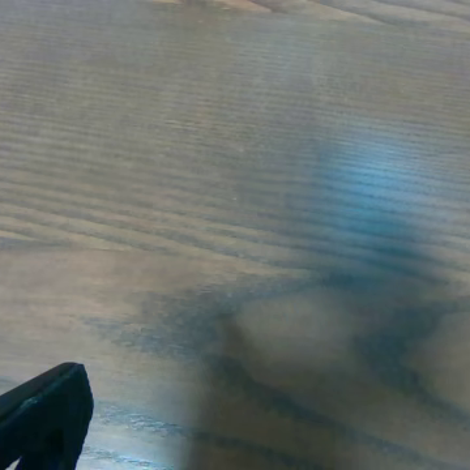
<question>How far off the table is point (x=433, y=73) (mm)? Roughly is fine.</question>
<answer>0</answer>
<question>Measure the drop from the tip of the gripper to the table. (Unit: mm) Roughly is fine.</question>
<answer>92</answer>
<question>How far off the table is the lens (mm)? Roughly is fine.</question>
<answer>192</answer>
